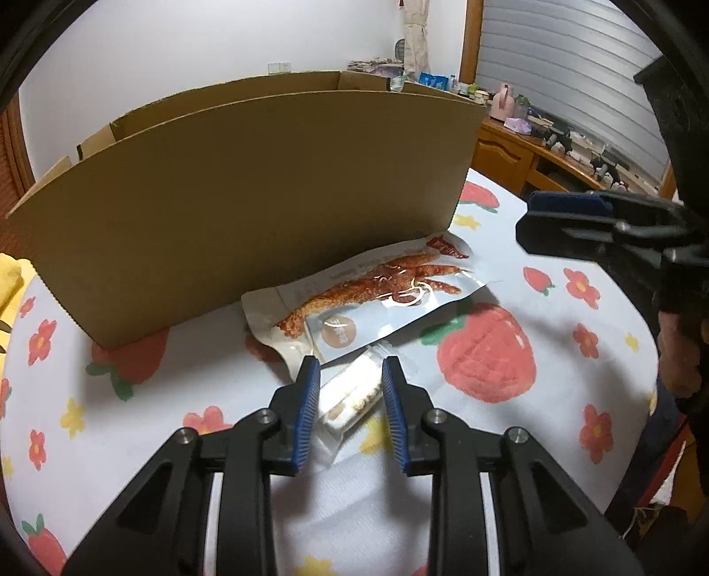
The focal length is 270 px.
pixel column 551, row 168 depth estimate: 92 cm
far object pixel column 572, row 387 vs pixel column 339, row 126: pixel column 572, row 387
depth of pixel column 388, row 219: 19 cm
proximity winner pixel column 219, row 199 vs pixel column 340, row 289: pixel column 219, row 199
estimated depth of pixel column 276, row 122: 10 cm
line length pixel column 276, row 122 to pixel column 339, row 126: 3 cm
